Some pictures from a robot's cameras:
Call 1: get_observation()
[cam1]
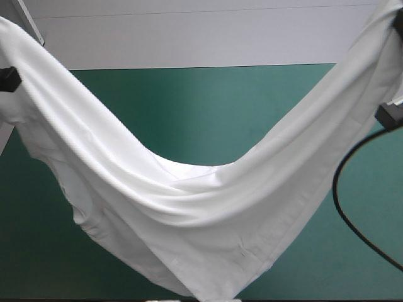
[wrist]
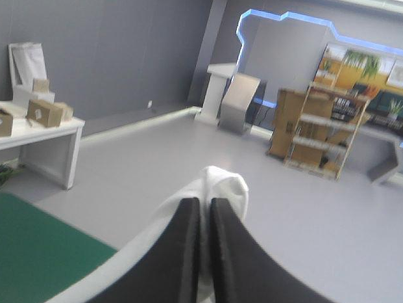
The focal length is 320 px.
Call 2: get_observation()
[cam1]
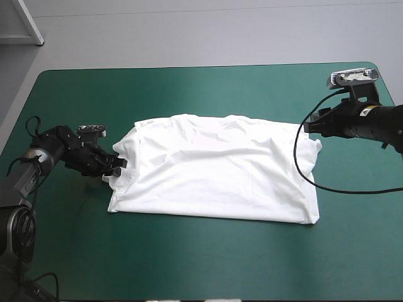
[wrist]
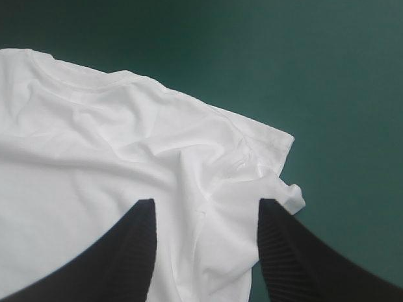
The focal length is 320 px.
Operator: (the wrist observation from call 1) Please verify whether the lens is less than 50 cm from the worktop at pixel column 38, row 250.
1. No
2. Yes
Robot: 1. No
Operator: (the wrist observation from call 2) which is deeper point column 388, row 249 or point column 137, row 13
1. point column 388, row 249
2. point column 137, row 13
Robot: 2. point column 137, row 13
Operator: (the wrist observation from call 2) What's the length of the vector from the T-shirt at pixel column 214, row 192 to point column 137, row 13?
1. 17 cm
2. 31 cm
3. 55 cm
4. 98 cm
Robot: 2. 31 cm
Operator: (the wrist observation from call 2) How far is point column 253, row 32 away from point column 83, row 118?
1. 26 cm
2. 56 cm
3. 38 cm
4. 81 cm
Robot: 1. 26 cm
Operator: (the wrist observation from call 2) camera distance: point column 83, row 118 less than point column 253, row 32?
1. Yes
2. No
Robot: 1. Yes
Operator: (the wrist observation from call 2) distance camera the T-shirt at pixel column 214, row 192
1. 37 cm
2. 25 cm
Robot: 1. 37 cm
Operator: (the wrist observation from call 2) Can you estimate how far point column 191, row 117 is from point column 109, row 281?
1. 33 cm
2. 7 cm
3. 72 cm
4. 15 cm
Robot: 1. 33 cm
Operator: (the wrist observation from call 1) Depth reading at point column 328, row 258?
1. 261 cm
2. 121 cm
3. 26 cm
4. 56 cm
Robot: 1. 261 cm
